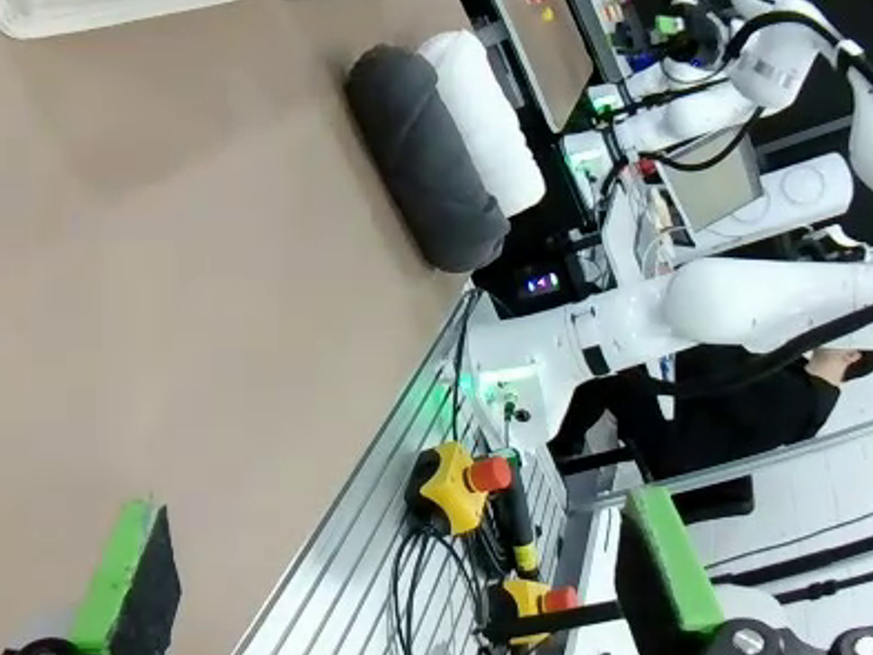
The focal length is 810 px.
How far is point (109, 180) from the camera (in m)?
0.405
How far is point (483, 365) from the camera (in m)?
1.099
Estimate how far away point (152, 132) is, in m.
0.449
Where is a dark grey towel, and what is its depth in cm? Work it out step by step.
Position in the image: (458, 225)
Endpoints: (373, 52), (478, 268)
Size in the image = √((478 - 373)² + (268 - 52)²) = 240 px
Physical size ≈ 20.9 cm
Depth = focal length × physical size / size in the image = 810 × 20.9 / 240 = 70.5 cm
